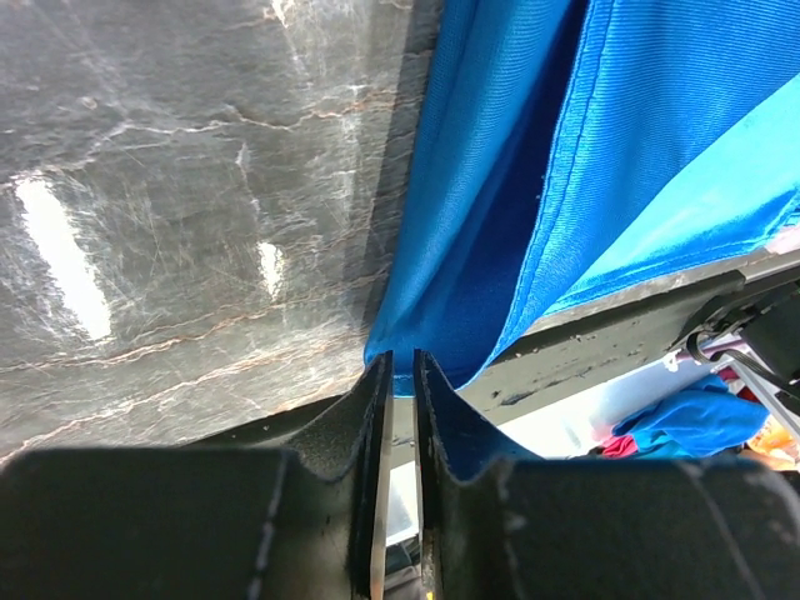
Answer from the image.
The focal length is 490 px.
Input: How far forward along the gripper's axis does the cloth at [606, 146] sit relative to the gripper's fingertips? Measure in centimetres. Roughly is fine.
Output: approximately 2 cm
Input: How far should the hand move laterally to line up with the cloth at [606, 146]? Measure in centimetres. Roughly is fine.
Output: right 5 cm
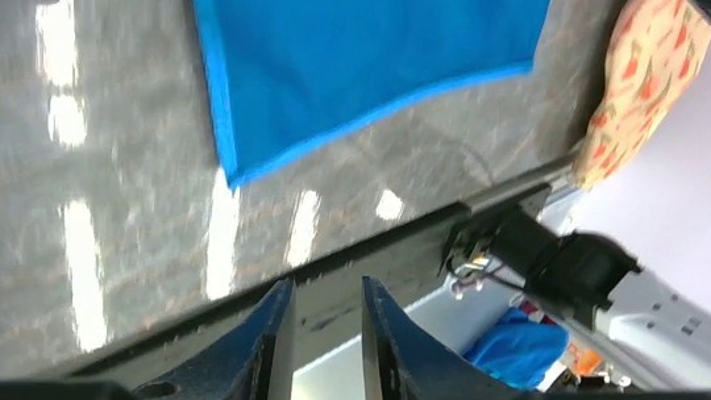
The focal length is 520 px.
Input: How far forward along the gripper's axis does the cloth at [344, 12] sit relative to the gripper's fingertips? Measure in centimetres. Roughly is fine.
Output: approximately 16 cm
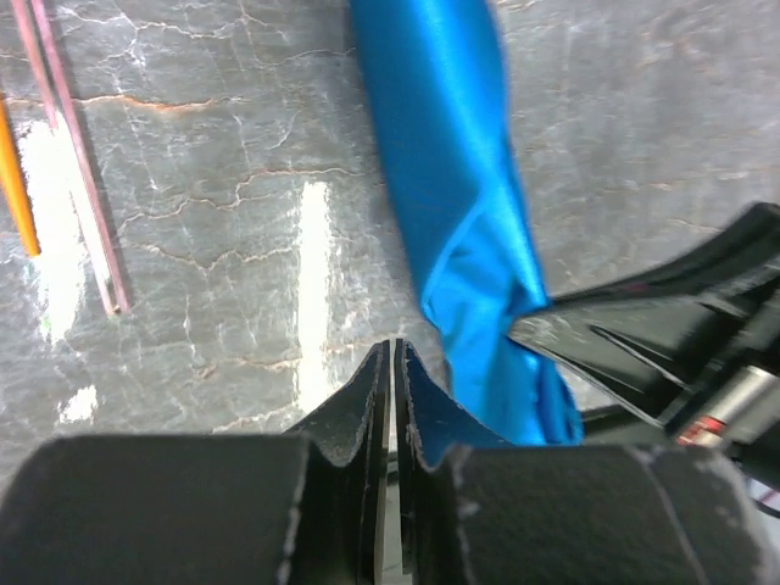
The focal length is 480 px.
Input: How far forward along the gripper's axis does the orange stick sit relative to the gripper's fingertips? Measure in centimetres. Roughly is fine.
Output: approximately 6 cm
